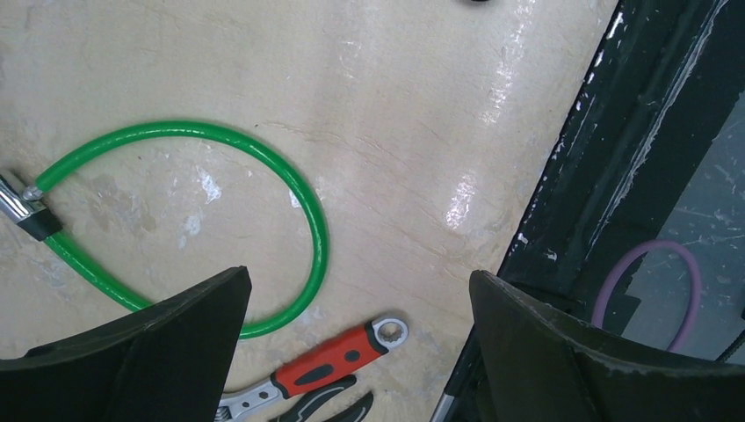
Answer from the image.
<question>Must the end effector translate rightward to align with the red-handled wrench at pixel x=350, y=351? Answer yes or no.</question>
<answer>No.</answer>
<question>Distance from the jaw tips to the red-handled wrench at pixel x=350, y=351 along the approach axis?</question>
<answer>50 millimetres in the pointing direction.</answer>
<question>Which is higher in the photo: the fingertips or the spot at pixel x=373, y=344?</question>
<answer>The fingertips are higher in the photo.</answer>
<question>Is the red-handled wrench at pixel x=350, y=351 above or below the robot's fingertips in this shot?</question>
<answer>The red-handled wrench at pixel x=350, y=351 appears below the robot's fingertips in the shot.</answer>
